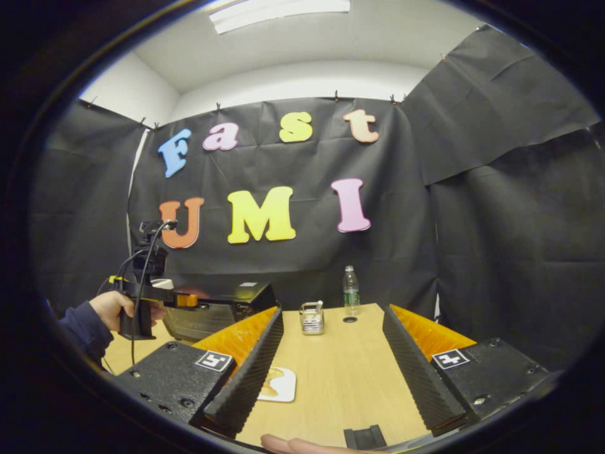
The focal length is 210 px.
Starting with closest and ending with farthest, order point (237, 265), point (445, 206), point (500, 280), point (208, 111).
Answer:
point (500, 280), point (445, 206), point (237, 265), point (208, 111)

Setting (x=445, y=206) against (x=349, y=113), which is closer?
(x=445, y=206)

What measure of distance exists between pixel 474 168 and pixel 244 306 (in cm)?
99.0

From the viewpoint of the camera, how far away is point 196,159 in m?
1.16

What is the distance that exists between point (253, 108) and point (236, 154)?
48.1cm

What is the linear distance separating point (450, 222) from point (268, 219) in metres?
0.90

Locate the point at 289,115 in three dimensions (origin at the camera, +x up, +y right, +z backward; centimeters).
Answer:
(85.3, -11.5, -119.3)

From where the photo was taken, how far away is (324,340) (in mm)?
526

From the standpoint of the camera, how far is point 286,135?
1.16m

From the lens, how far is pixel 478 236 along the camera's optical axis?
582mm

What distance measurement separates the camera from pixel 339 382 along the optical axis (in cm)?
30.8

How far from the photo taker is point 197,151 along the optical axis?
46.18 inches

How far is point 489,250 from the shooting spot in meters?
0.51

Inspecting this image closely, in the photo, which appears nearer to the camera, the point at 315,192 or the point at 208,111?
the point at 315,192

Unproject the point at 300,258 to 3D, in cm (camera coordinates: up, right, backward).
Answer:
(-17.3, -0.9, -96.8)

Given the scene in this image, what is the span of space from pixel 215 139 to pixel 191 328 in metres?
1.25

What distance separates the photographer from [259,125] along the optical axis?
3.863 ft

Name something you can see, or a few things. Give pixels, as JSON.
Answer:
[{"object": "food", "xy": [271, 390]}]
